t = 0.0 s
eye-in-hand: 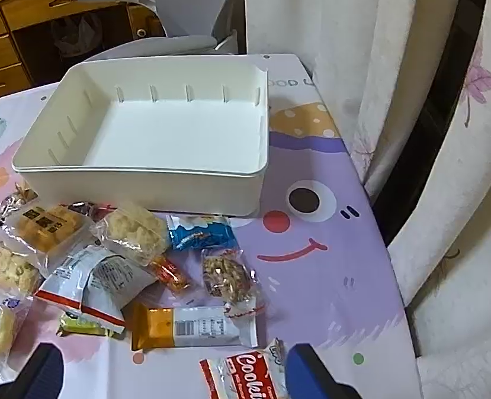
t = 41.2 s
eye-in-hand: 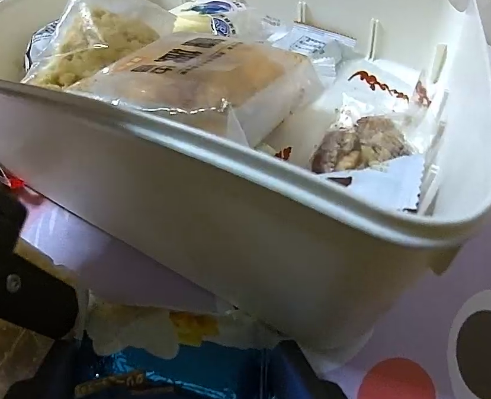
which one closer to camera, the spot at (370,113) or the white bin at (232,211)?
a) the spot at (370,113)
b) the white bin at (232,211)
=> b) the white bin at (232,211)
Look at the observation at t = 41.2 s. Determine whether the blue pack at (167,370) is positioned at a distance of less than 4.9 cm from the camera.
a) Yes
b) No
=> b) No
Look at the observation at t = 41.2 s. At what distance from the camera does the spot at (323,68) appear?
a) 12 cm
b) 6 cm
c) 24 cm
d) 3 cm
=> c) 24 cm
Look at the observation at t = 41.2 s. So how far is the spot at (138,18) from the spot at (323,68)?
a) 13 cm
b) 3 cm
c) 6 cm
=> a) 13 cm
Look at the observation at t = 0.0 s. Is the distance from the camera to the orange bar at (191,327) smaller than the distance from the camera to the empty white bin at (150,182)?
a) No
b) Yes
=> b) Yes
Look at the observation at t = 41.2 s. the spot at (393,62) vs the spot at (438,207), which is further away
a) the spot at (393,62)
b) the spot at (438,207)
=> a) the spot at (393,62)
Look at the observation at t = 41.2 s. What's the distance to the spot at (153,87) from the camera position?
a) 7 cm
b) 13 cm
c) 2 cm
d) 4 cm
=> b) 13 cm
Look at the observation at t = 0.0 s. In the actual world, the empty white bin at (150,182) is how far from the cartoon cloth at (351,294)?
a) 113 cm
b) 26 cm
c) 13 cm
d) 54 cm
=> b) 26 cm
